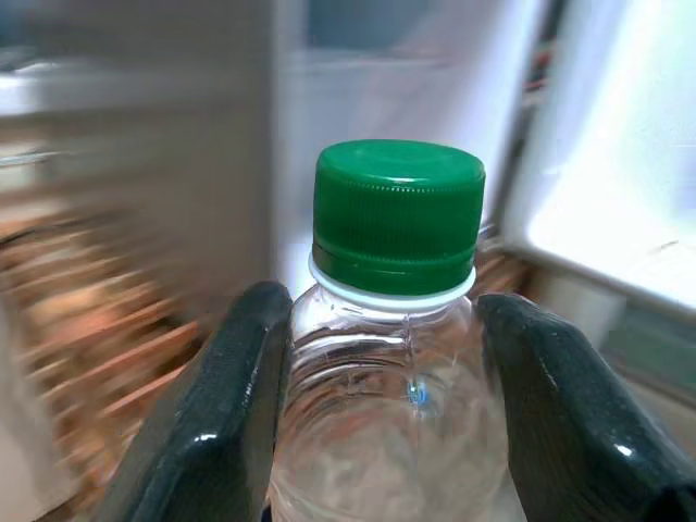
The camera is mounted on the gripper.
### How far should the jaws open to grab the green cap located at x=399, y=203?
1 inch

